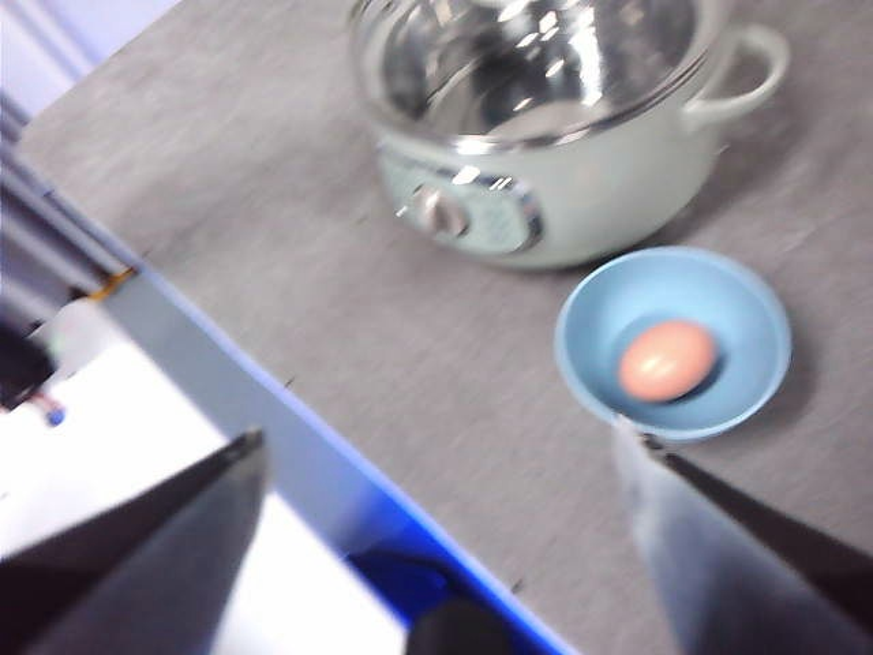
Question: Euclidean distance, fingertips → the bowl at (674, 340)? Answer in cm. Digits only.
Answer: 26.3

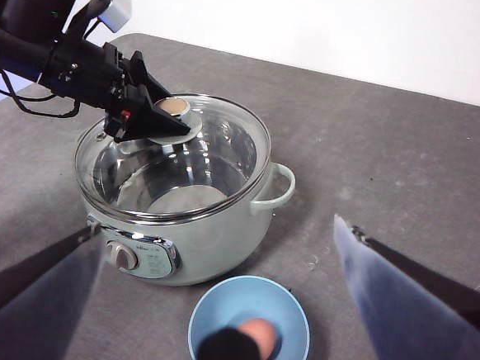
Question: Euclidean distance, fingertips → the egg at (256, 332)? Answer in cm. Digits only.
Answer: 29.3

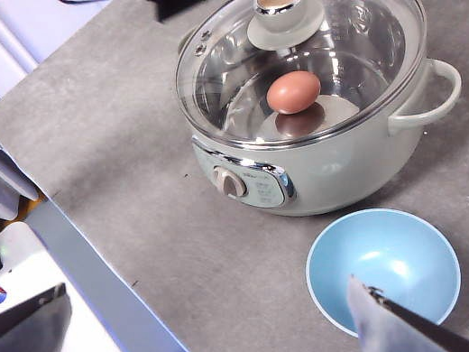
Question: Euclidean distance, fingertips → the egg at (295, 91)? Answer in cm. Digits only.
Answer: 33.6

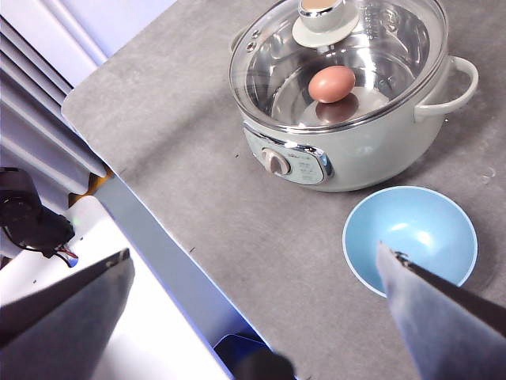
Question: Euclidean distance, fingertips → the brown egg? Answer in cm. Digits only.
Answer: 33.9

